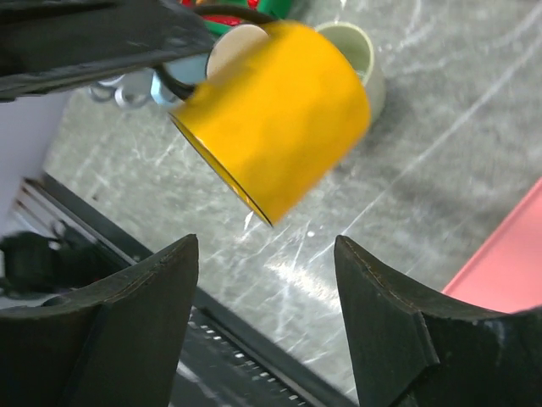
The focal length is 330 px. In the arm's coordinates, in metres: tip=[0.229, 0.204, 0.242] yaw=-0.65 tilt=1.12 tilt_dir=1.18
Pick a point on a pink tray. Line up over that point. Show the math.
Pink tray: pixel (501, 277)
Spot straight below the gripper: (380, 253)
Gap right in the image ≈ 0.107 m
Gap up in the image ≈ -0.023 m
Image right, in the arm's axes = (cos(yaw), sin(yaw)) = (cos(-0.65), sin(-0.65)) = (0.796, -0.605)
Image up, in the arm's axes = (-sin(yaw), cos(yaw)) = (0.605, 0.796)
Move = gap right × image right + gap up × image up = 0.107 × (0.796, -0.605) + (-0.023) × (0.605, 0.796) = (0.071, -0.083) m
New position = tip + move = (0.229, 0.204) + (0.071, -0.083) = (0.300, 0.121) m
Distance to move = √(0.071² + (-0.083)²) = 0.109 m
Lined up before the move (within 0.02 m)? 0.109 ≥ 0.02, so no
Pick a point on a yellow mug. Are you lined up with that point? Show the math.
Yellow mug: pixel (284, 110)
Spot straight below the gripper: (380, 253)
Gap right in the image ≈ 0.010 m, ignoring height (the point only appears left of the landing spot because of the viewpoint)
Gap up in the image ≈ 0.061 m
Image right, in the arm's axes = (cos(yaw), sin(yaw)) = (cos(-0.65), sin(-0.65)) = (0.796, -0.605)
Image up, in the arm's axes = (-sin(yaw), cos(yaw)) = (0.605, 0.796)
Move = gap right × image right + gap up × image up = 0.010 × (0.796, -0.605) + 0.061 × (0.605, 0.796) = (0.045, 0.043) m
New position = tip + move = (0.229, 0.204) + (0.045, 0.043) = (0.274, 0.247) m
Distance to move = √(0.045² + 0.043²) = 0.062 m
Lined up (within 0.02 m)? 0.062 ≥ 0.02, so no
